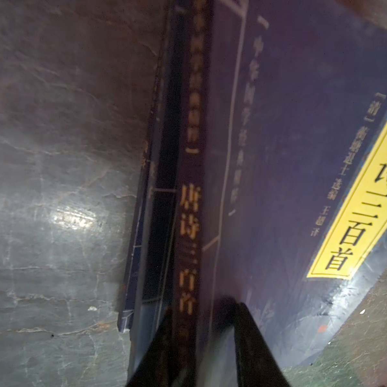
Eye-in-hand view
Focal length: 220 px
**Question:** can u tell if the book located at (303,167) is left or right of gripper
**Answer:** right

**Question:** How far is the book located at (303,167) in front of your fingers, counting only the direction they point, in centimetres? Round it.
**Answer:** approximately 2 cm

